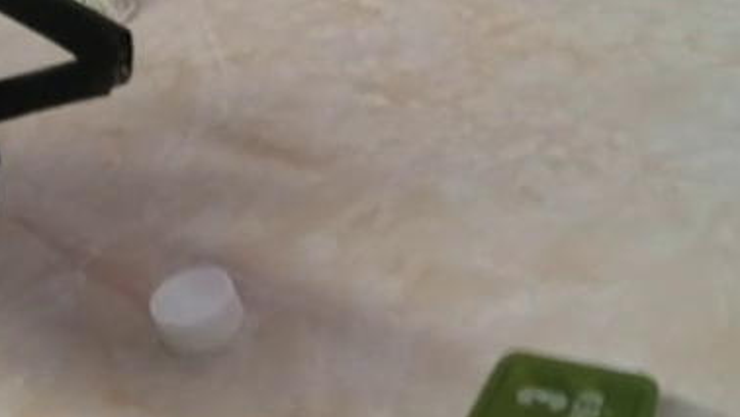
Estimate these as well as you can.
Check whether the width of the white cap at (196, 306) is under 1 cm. No
